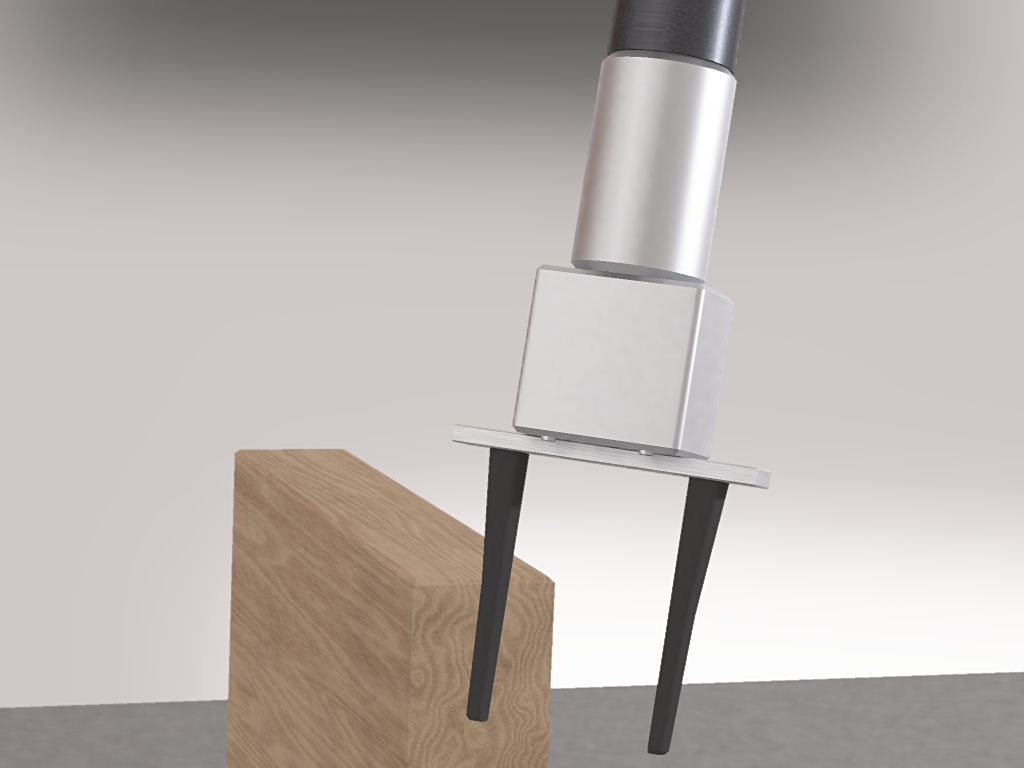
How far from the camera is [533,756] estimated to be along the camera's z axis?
6.631 ft

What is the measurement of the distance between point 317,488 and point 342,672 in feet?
0.785

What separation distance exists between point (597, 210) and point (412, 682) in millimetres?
1138

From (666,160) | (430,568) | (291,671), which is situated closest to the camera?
(666,160)

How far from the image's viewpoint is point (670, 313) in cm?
87.4

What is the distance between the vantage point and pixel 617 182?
882 mm

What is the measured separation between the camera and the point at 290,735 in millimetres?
2354

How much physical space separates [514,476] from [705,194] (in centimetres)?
11.3

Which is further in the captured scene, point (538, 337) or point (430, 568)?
point (430, 568)

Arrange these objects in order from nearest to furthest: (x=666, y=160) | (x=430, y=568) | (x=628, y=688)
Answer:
(x=666, y=160) → (x=430, y=568) → (x=628, y=688)

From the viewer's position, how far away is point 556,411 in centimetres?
88.4

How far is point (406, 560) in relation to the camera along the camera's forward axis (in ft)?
6.731

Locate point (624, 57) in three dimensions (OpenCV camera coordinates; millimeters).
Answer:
(37, -107, 887)

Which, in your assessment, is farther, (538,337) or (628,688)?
(628,688)

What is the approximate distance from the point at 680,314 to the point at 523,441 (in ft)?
0.231

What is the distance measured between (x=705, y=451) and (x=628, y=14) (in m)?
0.146

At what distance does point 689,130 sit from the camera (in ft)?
2.891

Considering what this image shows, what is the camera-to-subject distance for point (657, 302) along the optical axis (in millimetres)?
876

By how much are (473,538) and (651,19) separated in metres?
1.296

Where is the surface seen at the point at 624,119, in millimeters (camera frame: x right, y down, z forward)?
(37, -86, 883)

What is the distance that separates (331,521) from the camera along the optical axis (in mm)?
2220

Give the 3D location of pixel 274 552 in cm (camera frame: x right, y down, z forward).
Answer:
(-21.2, 15.0, 241.4)
